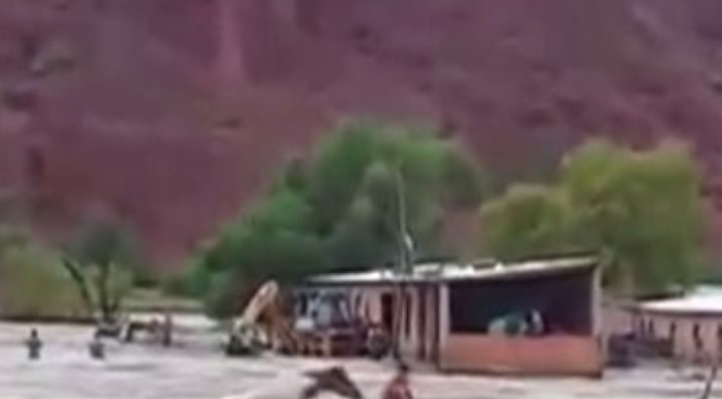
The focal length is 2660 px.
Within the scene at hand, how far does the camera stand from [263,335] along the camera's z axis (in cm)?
7456

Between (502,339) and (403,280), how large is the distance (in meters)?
7.37

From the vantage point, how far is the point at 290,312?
79.9 m

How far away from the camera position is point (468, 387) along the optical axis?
182 feet

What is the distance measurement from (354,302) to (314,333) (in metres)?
3.45

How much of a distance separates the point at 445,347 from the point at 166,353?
8983 millimetres

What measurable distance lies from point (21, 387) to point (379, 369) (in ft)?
50.3

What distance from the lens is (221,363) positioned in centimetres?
6556

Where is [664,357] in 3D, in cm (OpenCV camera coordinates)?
(856, 445, 7489)

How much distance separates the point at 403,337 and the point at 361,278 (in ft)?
24.3

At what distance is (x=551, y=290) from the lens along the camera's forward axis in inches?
2795

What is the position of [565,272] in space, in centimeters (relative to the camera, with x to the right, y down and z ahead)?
(538, 192, 7001)

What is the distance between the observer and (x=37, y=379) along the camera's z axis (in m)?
54.0

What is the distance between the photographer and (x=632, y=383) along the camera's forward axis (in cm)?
6037

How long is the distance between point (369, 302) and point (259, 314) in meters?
3.17

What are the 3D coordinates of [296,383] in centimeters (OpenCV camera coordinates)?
(-97, 276, 3991)

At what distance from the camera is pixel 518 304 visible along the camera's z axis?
71198 mm

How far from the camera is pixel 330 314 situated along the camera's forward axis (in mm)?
76346
